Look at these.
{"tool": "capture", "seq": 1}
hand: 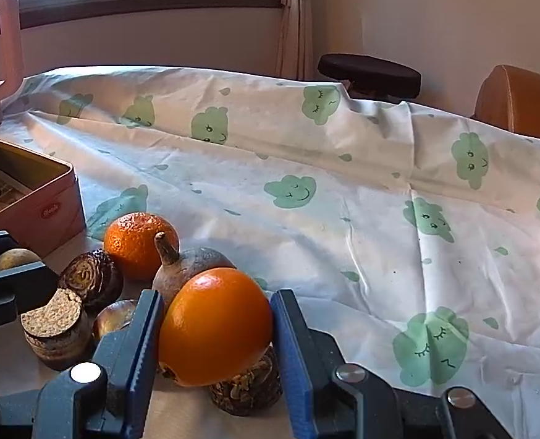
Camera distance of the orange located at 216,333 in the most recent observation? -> 0.102 m or so.
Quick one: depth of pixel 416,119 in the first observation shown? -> Looks like 0.385 m.
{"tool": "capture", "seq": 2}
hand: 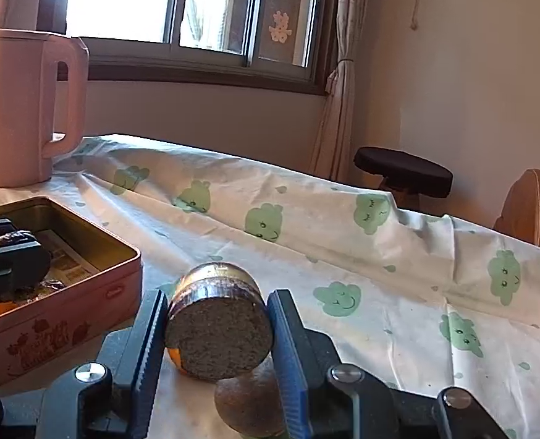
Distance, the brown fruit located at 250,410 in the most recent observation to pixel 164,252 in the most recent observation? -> I'd say 0.205 m.
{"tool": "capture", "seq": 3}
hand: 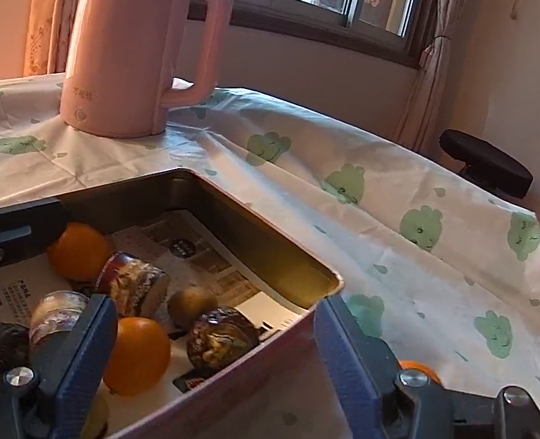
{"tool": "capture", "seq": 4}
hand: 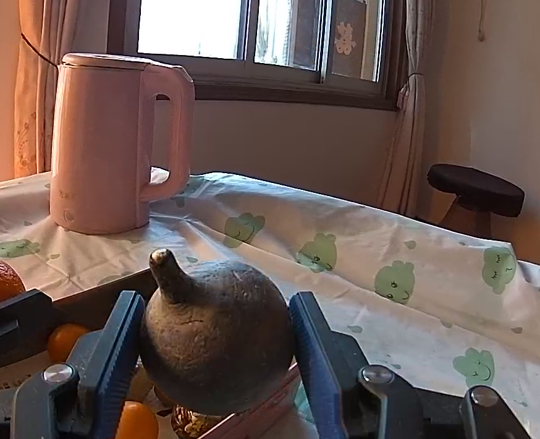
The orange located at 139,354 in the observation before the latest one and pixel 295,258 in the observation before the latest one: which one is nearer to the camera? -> The orange located at 139,354 in the observation before the latest one is nearer the lens.
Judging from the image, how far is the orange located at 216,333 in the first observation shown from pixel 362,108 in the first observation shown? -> Roughly 0.352 m in a straight line.
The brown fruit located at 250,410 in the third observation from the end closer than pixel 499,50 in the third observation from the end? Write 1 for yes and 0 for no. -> 1
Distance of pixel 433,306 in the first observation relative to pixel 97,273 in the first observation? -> It comes to 0.201 m.
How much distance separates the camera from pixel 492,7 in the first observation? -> Close to 1.728 m.
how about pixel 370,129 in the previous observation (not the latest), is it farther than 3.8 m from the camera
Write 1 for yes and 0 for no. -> 0
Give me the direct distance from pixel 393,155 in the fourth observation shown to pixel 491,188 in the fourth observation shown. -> Roughly 0.715 m.
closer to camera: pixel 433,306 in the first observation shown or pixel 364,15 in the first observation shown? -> Closer: pixel 433,306 in the first observation shown
